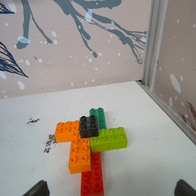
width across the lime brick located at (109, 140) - 36 millimetres
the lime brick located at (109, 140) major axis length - 62 millimetres
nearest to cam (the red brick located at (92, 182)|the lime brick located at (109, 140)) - the red brick
